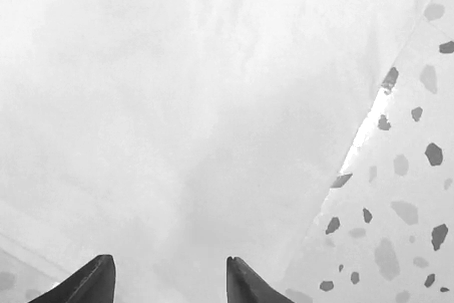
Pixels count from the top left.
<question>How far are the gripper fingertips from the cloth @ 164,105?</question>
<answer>Around 14.5 cm.</answer>
